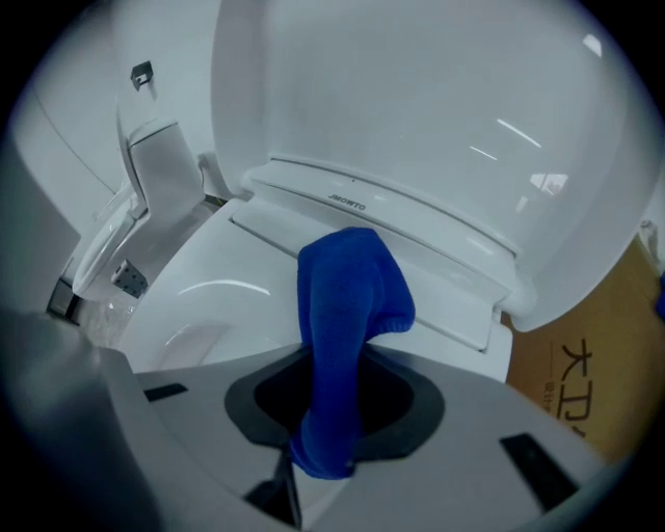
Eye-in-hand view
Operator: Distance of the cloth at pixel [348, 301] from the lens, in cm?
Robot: about 9.3 centimetres
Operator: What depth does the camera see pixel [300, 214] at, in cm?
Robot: about 16.2 centimetres
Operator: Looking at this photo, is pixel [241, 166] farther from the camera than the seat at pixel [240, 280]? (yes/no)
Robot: yes
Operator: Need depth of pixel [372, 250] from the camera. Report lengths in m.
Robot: about 0.108 metres
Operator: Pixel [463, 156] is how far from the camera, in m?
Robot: about 0.086 metres
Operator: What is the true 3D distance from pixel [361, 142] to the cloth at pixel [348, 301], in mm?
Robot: about 139 millimetres
